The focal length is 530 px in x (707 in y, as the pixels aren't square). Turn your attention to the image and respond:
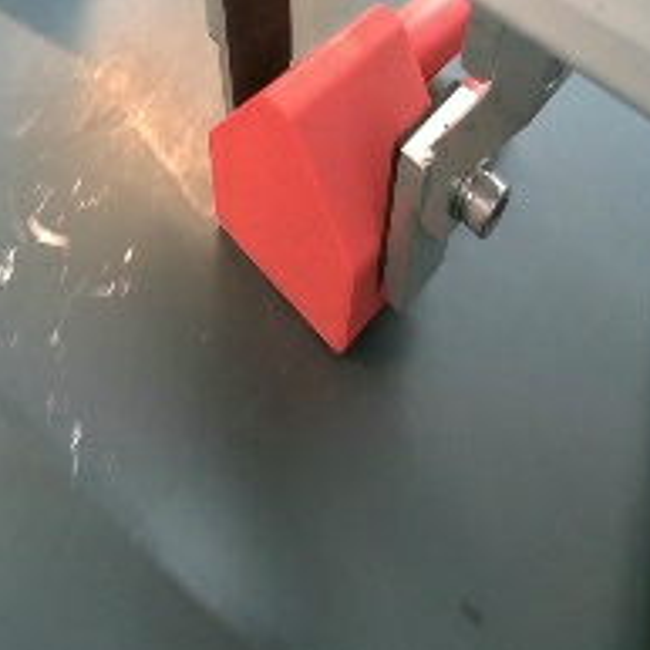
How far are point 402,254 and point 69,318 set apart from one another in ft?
0.298

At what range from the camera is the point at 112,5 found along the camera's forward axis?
198mm

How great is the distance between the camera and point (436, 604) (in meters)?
0.123

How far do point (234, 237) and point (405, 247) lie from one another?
2.24 inches

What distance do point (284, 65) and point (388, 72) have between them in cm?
4.1

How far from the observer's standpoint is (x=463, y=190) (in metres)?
0.113

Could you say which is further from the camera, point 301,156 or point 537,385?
point 537,385

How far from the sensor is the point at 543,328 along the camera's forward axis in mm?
157

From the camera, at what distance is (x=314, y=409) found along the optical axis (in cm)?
13.9

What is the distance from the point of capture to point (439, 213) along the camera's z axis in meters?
0.117

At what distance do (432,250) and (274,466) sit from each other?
0.184 feet

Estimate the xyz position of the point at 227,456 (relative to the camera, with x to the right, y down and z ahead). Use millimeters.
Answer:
(-24, 24, 131)

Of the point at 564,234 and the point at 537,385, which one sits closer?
the point at 537,385

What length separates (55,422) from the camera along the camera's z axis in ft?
0.425

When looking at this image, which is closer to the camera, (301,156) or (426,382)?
(301,156)

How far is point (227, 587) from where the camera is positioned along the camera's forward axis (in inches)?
4.69

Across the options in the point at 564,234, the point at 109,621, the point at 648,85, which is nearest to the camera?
the point at 648,85

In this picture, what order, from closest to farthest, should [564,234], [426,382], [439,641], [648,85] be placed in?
[648,85]
[439,641]
[426,382]
[564,234]

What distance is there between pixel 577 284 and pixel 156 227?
0.428ft

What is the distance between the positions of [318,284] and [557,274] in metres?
0.079

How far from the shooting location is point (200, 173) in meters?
0.167

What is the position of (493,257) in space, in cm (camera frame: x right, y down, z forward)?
(5.3, -1.6, 16.6)

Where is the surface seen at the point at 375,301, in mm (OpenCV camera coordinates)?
(13, -5, 140)
